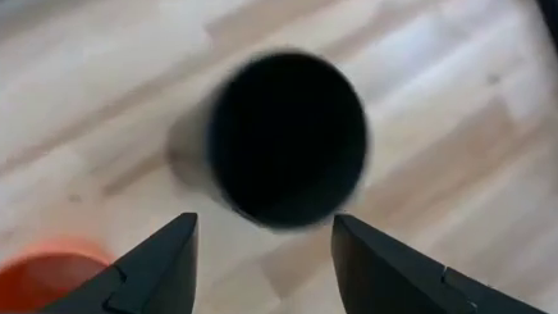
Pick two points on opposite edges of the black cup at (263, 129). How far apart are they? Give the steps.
True size ≈ 7.5 cm
Endpoints: (219, 85), (341, 207)
Size in the image = √((341 − 219)² + (207 − 85)²) = 173 px
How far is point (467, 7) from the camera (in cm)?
38.1
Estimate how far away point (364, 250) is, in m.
0.086
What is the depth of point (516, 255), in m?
0.399
